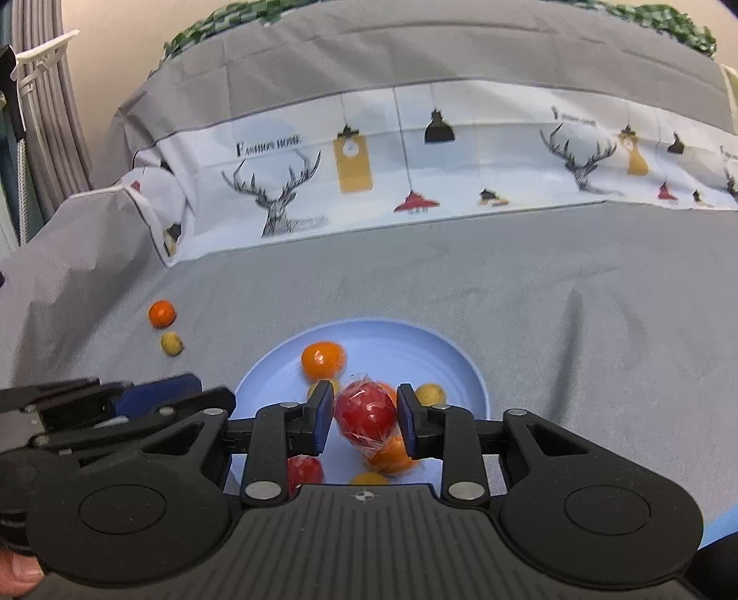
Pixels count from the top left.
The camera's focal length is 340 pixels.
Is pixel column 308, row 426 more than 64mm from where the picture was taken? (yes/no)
Yes.

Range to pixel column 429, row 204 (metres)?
~0.583m.

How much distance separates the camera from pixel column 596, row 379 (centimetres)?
~24.7cm.

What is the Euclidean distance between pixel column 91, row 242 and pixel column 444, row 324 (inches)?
~18.7in.

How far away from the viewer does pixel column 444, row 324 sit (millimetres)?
~341mm.

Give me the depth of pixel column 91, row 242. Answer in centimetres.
~36.4cm.

